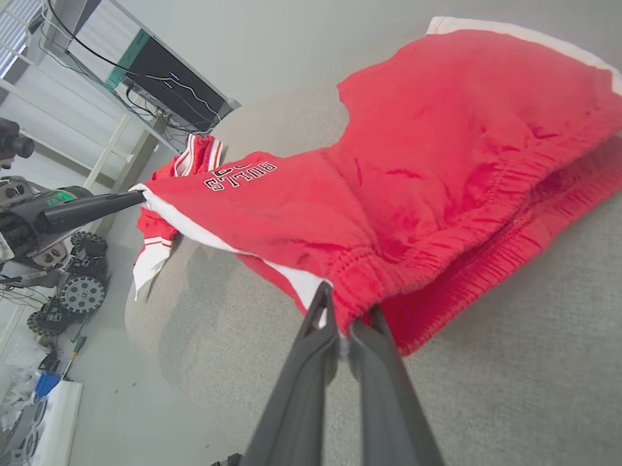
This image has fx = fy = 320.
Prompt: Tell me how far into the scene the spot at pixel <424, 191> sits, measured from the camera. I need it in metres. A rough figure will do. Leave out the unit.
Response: 0.19

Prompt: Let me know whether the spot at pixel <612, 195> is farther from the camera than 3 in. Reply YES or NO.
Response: YES.

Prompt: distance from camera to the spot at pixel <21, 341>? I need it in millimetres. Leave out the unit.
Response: 1667

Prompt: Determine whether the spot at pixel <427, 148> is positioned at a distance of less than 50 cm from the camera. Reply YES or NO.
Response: YES.

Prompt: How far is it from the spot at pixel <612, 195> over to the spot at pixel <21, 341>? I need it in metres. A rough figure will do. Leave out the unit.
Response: 2.28

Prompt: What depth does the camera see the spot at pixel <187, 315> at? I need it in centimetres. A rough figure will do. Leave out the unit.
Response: 40

